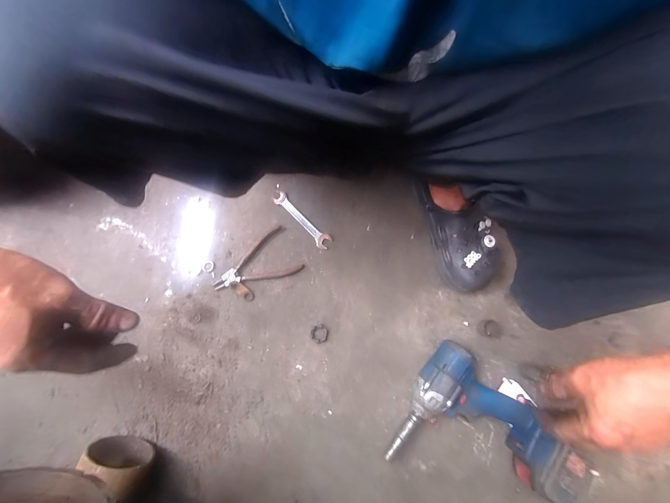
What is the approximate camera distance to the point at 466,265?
467 mm

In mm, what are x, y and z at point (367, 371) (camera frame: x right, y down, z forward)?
(54, 201, 489)

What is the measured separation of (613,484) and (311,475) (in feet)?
1.554

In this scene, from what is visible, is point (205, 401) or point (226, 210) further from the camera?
point (226, 210)

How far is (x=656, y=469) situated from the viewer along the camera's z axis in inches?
17.66

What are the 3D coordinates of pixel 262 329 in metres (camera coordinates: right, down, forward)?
(-0.126, 0.135, 0.508)

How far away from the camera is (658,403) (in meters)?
0.229

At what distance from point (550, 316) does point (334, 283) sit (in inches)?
13.07

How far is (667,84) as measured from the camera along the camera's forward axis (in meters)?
0.130

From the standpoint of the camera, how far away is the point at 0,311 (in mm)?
188

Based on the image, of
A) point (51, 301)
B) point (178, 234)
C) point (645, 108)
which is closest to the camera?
point (645, 108)

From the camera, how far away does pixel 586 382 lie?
0.264 meters

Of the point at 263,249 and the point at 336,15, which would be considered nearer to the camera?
the point at 336,15

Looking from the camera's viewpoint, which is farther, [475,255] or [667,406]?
[475,255]

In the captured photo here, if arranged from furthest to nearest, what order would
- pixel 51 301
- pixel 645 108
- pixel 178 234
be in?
pixel 178 234, pixel 51 301, pixel 645 108

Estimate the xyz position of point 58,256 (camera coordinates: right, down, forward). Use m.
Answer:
(-0.500, 0.008, 0.526)

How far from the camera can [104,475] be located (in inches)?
14.57

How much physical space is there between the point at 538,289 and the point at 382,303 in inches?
11.25

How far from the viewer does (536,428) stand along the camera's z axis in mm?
408

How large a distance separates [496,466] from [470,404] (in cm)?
12.2

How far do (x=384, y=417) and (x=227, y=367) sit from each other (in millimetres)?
274

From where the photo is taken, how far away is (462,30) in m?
0.194

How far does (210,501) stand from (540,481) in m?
0.473
